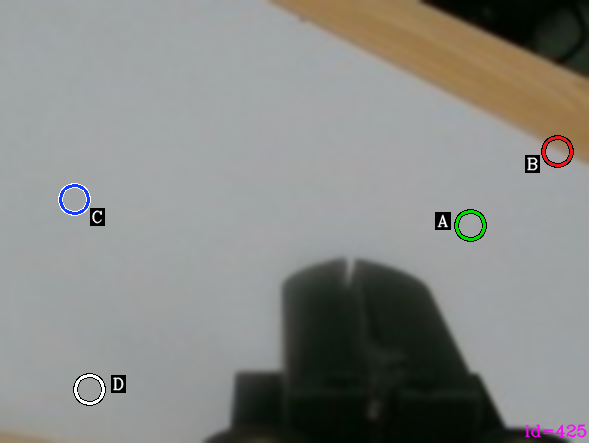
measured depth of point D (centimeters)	24.2
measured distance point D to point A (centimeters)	15.8
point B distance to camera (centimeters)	35.2
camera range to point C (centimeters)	30.7
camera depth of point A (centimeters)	31.3
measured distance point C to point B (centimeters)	20.5
